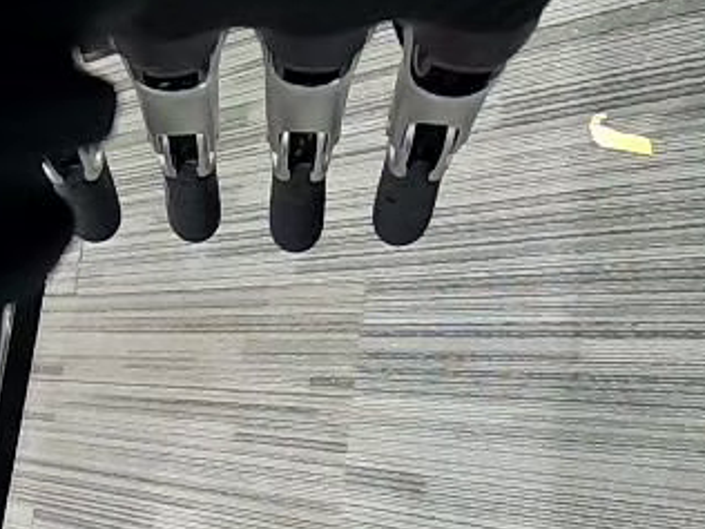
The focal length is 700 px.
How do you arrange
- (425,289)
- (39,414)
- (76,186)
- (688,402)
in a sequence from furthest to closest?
(39,414) > (425,289) > (688,402) > (76,186)

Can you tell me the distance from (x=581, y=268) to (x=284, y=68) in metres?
0.594

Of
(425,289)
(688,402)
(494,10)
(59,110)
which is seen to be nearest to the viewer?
(59,110)

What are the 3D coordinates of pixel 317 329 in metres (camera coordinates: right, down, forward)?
(-0.038, 0.070, 0.776)

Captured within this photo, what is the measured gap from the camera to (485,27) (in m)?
0.100

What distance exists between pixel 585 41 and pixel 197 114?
0.675 metres

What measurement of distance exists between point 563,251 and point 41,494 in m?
0.719

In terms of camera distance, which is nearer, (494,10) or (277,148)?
(494,10)

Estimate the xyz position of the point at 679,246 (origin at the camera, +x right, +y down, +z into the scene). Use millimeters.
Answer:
(267, -9, 652)

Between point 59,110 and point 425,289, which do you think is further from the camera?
point 425,289

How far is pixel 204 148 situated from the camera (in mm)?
155

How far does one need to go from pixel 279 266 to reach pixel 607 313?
0.349 meters

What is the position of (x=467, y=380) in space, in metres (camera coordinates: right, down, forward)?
(0.108, 0.111, 0.686)

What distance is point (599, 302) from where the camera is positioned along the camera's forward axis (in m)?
0.663

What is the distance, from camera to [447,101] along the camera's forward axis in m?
0.138

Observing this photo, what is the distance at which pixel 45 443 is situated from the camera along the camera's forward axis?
912 millimetres

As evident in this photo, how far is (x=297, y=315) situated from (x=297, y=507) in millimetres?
214

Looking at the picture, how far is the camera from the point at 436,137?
0.155m

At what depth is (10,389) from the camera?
0.943 m

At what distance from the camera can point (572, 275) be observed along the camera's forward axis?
679mm

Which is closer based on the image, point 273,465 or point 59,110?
point 59,110

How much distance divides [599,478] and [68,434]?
2.167 feet

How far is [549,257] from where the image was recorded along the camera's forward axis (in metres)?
0.694
